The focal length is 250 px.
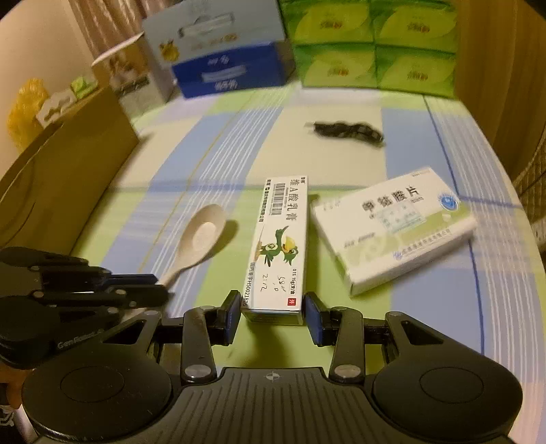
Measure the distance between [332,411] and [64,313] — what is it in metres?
0.13

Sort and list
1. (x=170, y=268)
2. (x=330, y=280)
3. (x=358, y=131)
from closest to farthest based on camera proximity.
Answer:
(x=330, y=280) < (x=170, y=268) < (x=358, y=131)

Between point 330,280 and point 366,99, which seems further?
point 366,99

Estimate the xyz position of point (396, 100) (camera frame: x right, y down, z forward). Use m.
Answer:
(0.188, -0.206, 0.315)

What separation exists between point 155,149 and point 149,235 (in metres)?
0.19

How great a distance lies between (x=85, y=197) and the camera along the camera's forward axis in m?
0.29

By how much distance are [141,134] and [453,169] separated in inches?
20.43

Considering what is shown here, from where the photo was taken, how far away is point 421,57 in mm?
262

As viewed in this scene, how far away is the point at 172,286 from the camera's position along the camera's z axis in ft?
0.69

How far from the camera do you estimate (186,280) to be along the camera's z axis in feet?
0.69

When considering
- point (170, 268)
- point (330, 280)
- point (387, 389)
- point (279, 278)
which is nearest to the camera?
point (387, 389)

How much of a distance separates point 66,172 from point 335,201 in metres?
0.34

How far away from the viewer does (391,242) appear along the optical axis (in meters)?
0.16

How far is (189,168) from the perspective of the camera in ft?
1.02

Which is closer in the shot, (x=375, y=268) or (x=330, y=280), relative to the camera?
(x=375, y=268)

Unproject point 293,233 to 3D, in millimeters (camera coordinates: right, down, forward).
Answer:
(13, -2, 158)

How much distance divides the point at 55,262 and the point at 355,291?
0.714ft

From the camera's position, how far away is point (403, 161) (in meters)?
0.24

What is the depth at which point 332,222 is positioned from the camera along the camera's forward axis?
0.604 ft

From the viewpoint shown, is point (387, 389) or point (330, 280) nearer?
point (387, 389)

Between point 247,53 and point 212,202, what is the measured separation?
11.92 inches

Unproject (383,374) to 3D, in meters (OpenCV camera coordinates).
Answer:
(0.028, 0.035, 0.053)

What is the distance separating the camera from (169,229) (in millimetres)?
253
